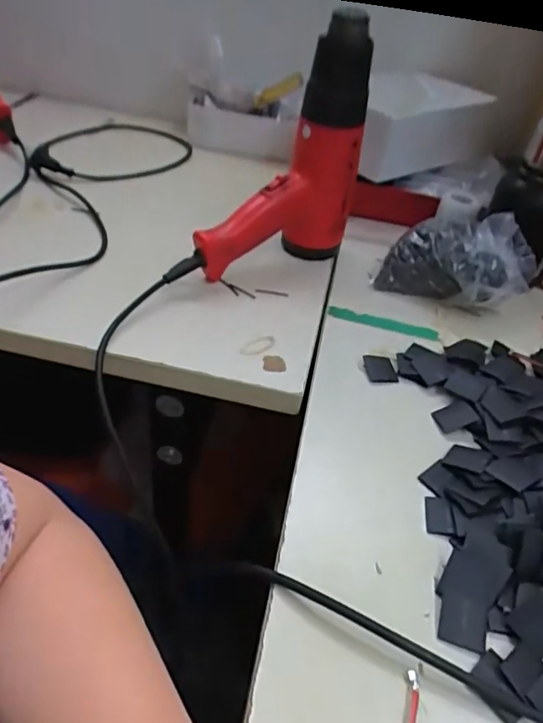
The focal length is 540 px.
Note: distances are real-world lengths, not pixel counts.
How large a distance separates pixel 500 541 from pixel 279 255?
1.232ft

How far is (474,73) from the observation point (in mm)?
684

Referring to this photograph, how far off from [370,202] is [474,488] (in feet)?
1.317

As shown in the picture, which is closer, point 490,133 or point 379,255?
point 379,255

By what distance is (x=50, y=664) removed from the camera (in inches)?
9.55

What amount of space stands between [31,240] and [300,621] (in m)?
0.529

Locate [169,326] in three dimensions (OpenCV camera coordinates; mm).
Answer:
(-97, -33, 510)

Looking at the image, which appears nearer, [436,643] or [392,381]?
[436,643]

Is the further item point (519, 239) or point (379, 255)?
point (379, 255)

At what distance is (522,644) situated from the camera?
12.42 inches

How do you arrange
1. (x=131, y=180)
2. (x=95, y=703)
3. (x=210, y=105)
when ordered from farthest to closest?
(x=210, y=105) → (x=131, y=180) → (x=95, y=703)

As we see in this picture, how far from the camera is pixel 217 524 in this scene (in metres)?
0.645

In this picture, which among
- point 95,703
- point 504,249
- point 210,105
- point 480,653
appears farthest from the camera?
point 210,105

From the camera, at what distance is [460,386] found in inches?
18.71

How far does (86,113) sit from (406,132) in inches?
22.67

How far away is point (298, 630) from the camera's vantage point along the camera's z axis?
310 mm

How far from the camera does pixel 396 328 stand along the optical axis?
0.546 m

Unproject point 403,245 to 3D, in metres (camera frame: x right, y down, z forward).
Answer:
(0.142, -0.126, 0.582)

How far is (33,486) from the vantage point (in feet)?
0.982

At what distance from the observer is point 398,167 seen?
2.209 ft

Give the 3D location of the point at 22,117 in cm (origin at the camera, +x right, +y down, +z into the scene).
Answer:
(-46.4, -45.4, 100.2)

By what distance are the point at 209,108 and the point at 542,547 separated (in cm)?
73.4

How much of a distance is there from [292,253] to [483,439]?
0.305 meters
